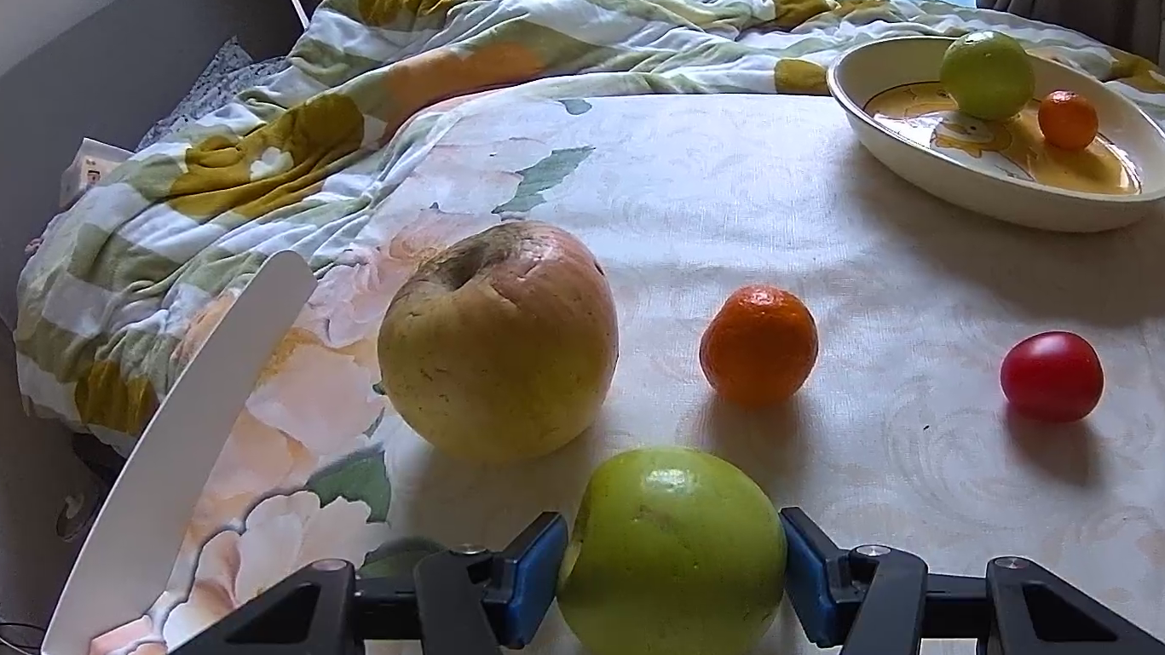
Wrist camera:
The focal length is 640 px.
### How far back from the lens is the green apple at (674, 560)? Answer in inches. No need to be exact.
Somewhere near 4 in.

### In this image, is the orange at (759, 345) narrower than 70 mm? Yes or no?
yes

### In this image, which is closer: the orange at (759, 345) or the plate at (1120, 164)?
The orange, I think.

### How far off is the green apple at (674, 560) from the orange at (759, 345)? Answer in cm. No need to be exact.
They're about 8 cm apart.

